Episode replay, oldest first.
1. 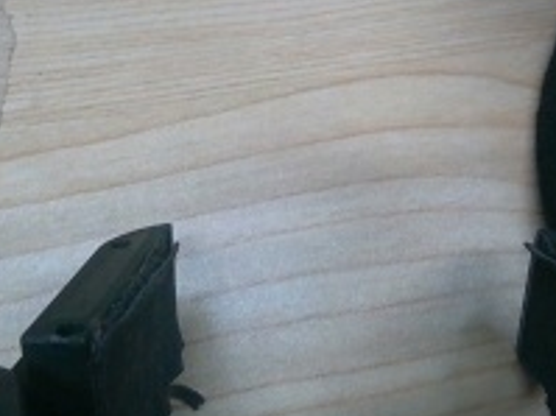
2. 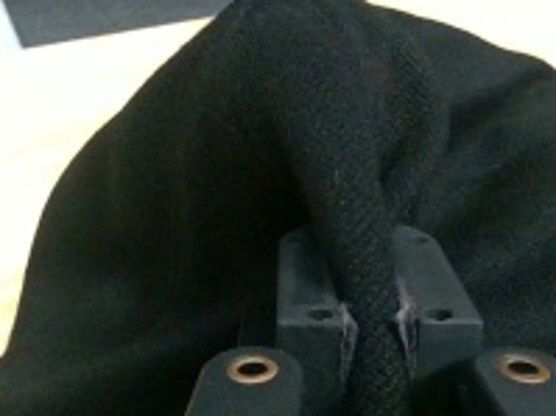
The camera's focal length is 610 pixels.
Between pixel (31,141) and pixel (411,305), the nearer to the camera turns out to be pixel (411,305).
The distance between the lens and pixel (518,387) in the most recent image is 68 mm.
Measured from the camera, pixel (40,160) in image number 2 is 371 mm away.
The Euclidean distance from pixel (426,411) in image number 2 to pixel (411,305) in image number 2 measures 14 mm.
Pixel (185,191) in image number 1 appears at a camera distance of 151 mm.
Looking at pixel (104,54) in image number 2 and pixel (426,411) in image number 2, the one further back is pixel (104,54) in image number 2.
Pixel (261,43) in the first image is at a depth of 166 mm.
